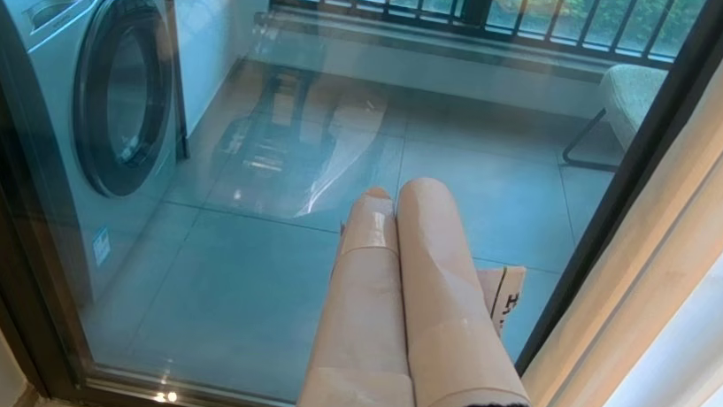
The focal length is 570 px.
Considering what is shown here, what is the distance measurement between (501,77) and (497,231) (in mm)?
243

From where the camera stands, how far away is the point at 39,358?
1.128 meters

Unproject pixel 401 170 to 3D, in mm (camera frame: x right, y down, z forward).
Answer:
(53, -44, 779)

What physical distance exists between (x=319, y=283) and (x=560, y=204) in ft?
1.321

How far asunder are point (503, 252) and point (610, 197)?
0.172m

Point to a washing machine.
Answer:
(81, 82)

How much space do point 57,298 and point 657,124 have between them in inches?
40.12

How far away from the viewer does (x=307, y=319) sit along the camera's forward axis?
102.2 cm

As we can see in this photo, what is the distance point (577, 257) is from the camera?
0.828 meters

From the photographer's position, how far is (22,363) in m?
1.141

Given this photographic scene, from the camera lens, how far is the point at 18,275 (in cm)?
96.5

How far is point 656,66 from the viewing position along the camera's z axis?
650 millimetres

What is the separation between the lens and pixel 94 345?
1.163 metres

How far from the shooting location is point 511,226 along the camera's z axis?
32.43 inches

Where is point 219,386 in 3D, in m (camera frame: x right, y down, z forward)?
(-0.315, 0.403, 1.218)
